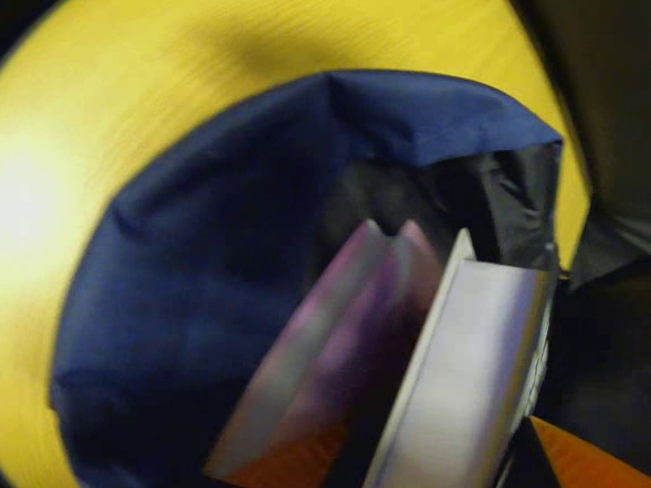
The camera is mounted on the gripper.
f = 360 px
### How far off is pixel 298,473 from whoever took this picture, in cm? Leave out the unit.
8.8

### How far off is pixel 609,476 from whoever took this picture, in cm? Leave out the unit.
5.2

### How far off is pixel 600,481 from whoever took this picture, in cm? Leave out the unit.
5.1

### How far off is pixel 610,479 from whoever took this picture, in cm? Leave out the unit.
5.0

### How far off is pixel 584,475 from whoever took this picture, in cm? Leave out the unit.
5.7

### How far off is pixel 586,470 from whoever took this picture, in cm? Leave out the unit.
5.9

